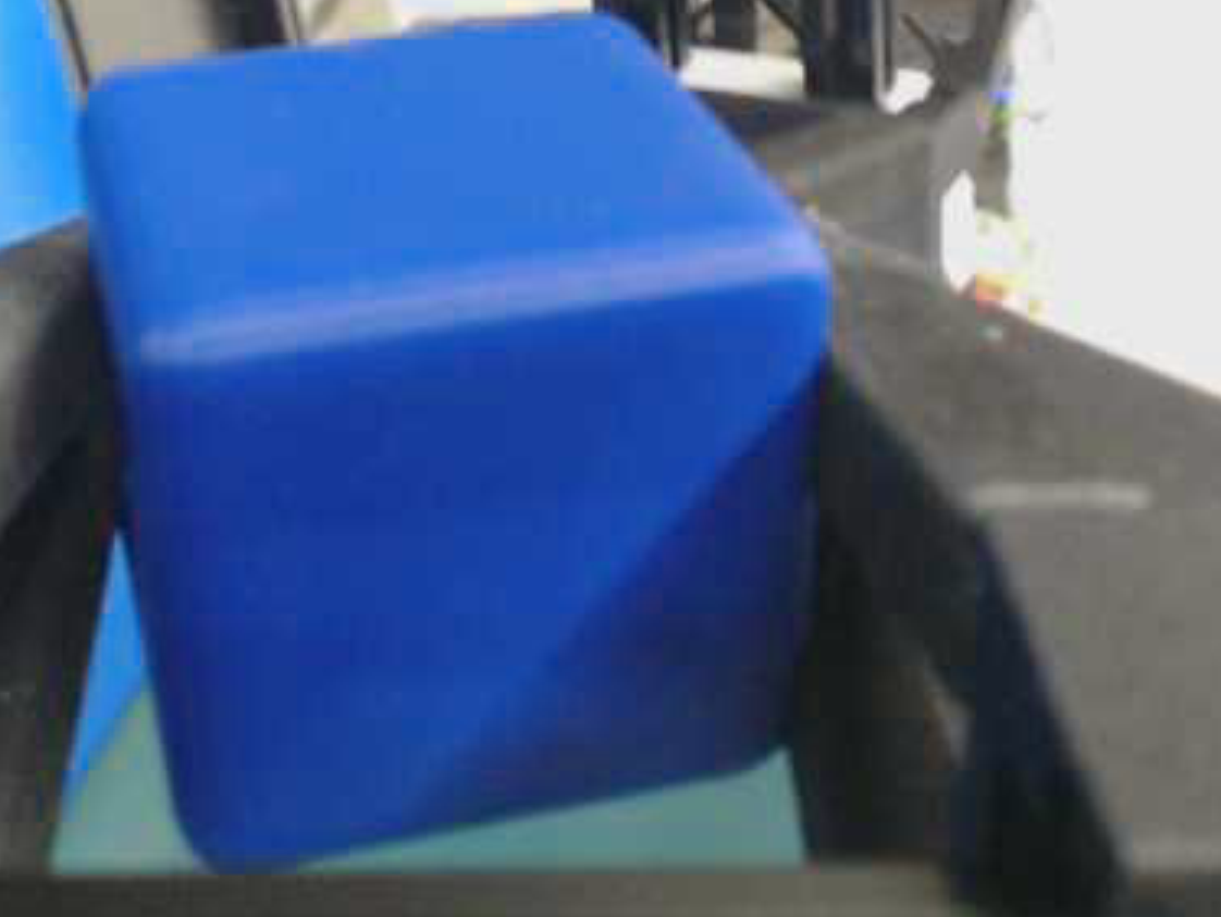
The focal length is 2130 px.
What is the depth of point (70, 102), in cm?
69.1
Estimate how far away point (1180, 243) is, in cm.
308.0
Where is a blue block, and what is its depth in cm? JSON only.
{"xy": [465, 314], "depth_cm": 10.5}
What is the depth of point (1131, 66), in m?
3.05
